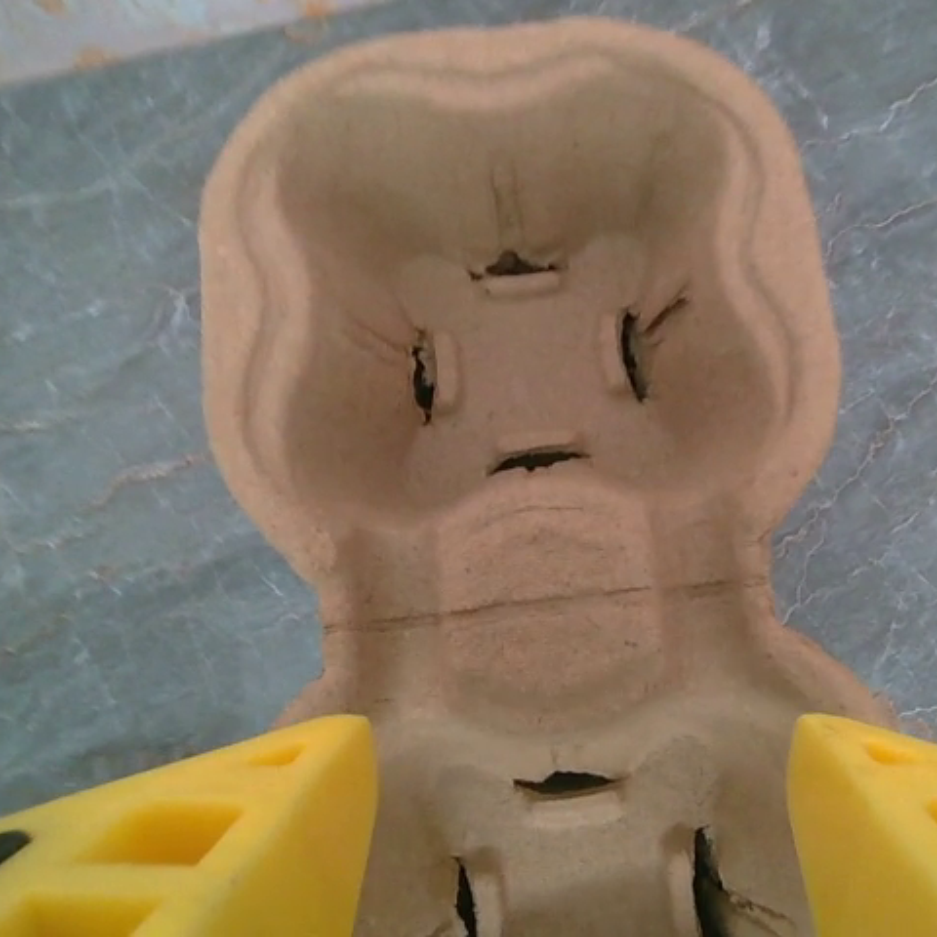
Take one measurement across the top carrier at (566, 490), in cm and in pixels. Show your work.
True span ~ 9.0 cm
Endpoints: (266, 536), (824, 452)
Span in pixels = sqrt((824 - 266)**2 + (536 - 452)**2) = 564 px
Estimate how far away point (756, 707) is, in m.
0.12
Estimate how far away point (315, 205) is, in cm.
14.0
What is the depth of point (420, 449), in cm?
15.9
